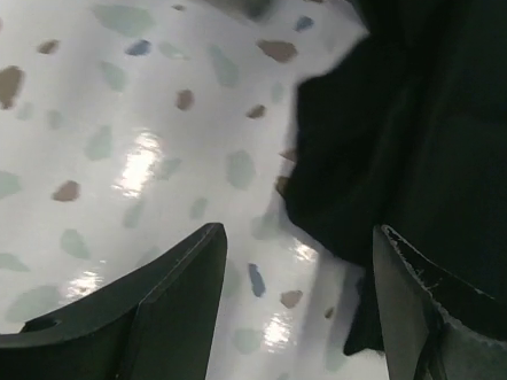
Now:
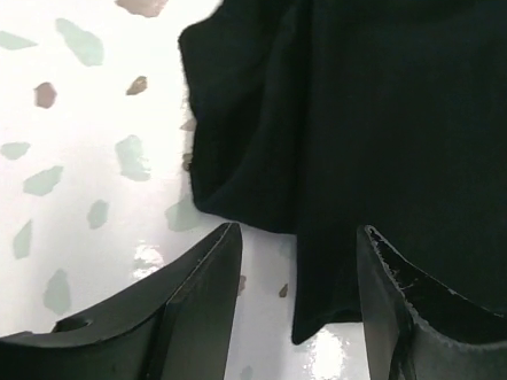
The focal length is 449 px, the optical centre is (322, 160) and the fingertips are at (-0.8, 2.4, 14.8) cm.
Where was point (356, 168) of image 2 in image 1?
[427, 220]
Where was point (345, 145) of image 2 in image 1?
[424, 200]
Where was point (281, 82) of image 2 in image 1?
[391, 139]
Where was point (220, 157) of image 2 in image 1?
[311, 186]
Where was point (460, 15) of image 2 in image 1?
out of view
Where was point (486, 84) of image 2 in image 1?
out of view
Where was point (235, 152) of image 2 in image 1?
[323, 184]
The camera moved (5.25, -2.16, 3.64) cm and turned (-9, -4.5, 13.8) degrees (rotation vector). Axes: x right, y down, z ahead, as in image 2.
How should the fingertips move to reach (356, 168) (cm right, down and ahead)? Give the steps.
In image 1: (427, 220)
Lens distortion: small
With the camera's turn undone = (427, 220) rotated by (9, 4.5, -13.8) degrees = (467, 119)
Disparity in x = 467 − 356 = 111 px
Pixels from centre = 467 − 322 = 145 px
Depth = (focal length × move right − pixels from centre × move ahead) ÷ disparity = (449 × 5.25 − 145 × 3.64) ÷ 111 = (2357.25 − 527.8) ÷ 111 = 1829.45 ÷ 111 = 16.5 cm
Right of the camera = (x − centre x) × depth ÷ focal length = (356 − 322) × 16.5 ÷ 449 = 1.2 cm
Down from the camera = (y − centre y) × depth ÷ focal length = (168 − 160) × 16.5 ÷ 449 = 0.3 cm
Offset = (right, down, depth) − fingertips = (1.2, 0.3, 16.5) − (-0.8, 2.4, 14.8) = (2.0, -2.1, 1.7) cm
Is that point where the fingertips would close? no
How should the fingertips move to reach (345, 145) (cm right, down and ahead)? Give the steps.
In image 1: (424, 200)
Lens distortion: small
With the camera's turn undone = (424, 200) rotated by (9, 4.5, -13.8) degrees = (460, 100)
Disparity in x = 460 − 345 = 115 px
Pixels from centre = 460 − 322 = 138 px
Depth = (focal length × move right − pixels from centre × move ahead) ÷ disparity = (449 × 5.25 − 138 × 3.64) ÷ 115 = (2357.25 − 502.32) ÷ 115 = 1854.93 ÷ 115 = 16.1 cm
Right of the camera = (x − centre x) × depth ÷ focal length = (345 − 322) × 16.1 ÷ 449 = 0.8 cm
Down from the camera = (y − centre y) × depth ÷ focal length = (145 − 160) × 16.1 ÷ 449 = -0.5 cm
Offset = (right, down, depth) − fingertips = (0.8, -0.5, 16.1) − (-0.8, 2.4, 14.8) = (1.6, -2.9, 1.3) cm
Is that point where the fingertips would close? no
